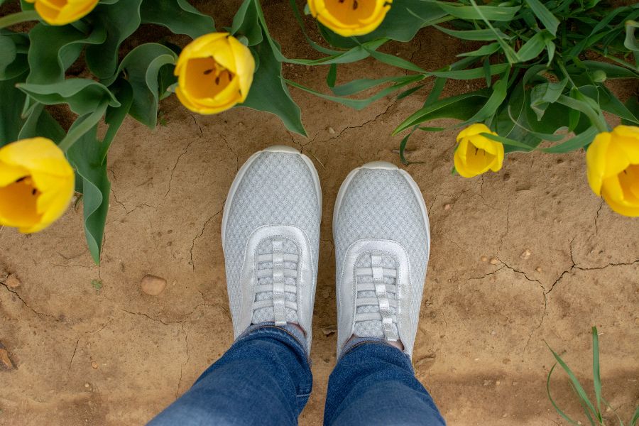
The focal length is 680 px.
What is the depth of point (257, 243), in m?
0.759
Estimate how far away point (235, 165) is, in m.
0.763
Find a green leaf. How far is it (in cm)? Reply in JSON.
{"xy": [92, 185], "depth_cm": 59.1}
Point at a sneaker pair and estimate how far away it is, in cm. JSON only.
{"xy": [294, 247], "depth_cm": 75.8}
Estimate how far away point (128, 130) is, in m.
0.742
